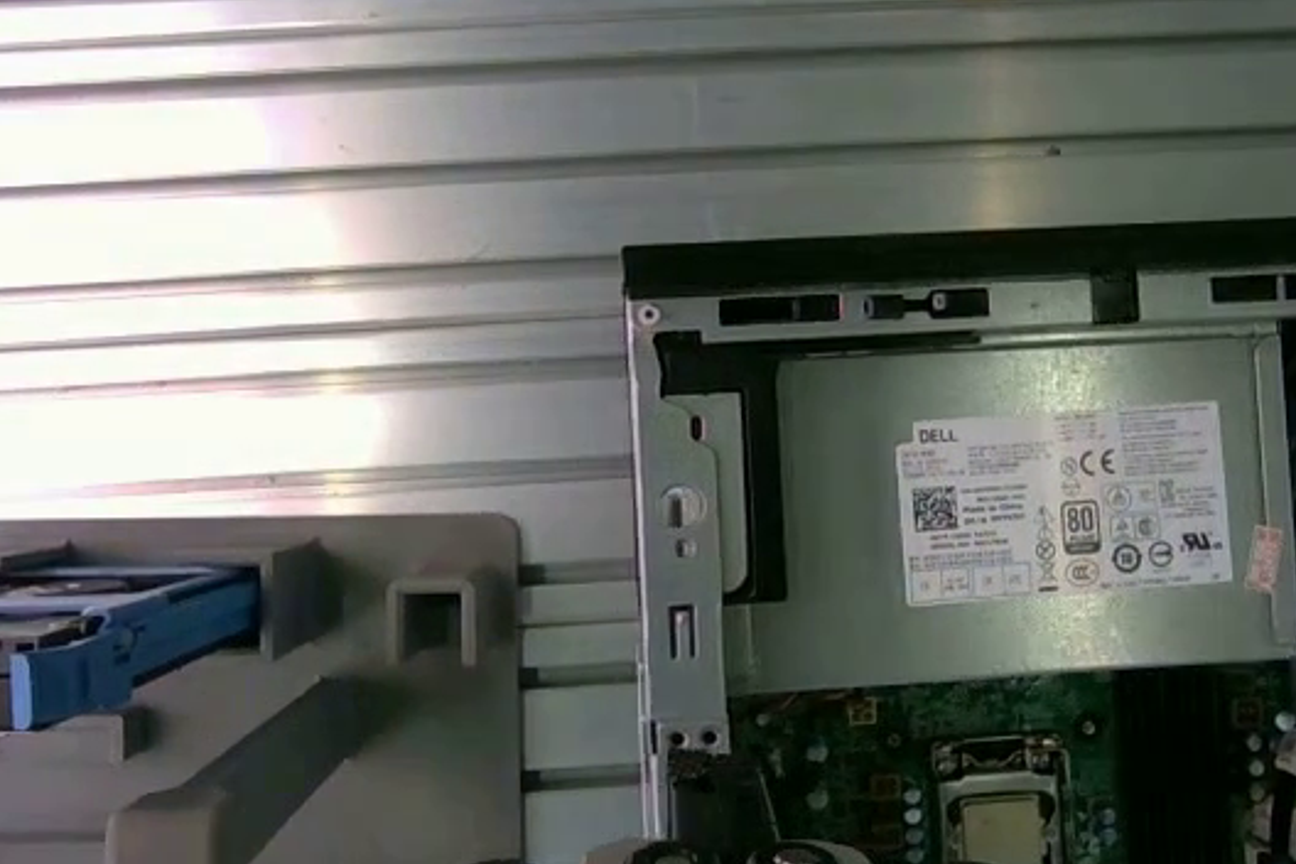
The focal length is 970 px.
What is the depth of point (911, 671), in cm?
22.2
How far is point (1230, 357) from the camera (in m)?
0.225
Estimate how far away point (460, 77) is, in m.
0.383
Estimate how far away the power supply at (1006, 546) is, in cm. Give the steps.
Actual size ≈ 7.7 cm
Endpoints: (993, 340), (1015, 673)
Size in pixels = √((1015 - 993)² + (673 - 340)²) = 334 px
Distance = focal length · actual size / size in pixels = 970 · 7.7 / 334 = 22.4 cm
